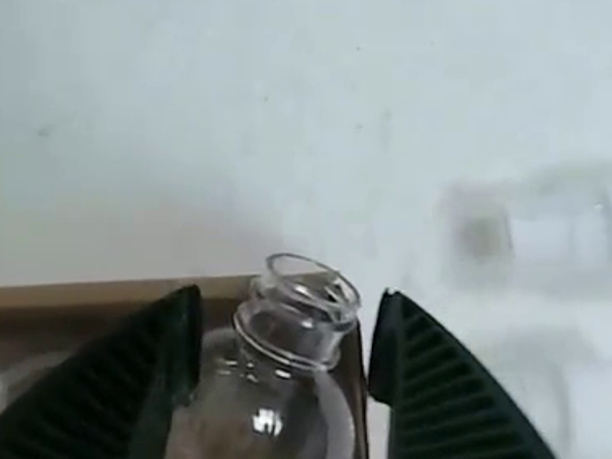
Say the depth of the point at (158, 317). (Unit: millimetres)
The point at (158, 317) sits about 126mm away.
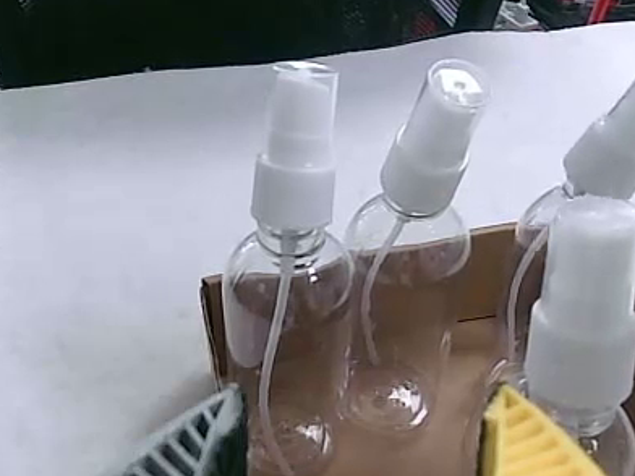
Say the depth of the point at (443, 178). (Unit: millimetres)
The point at (443, 178) sits about 210mm away.
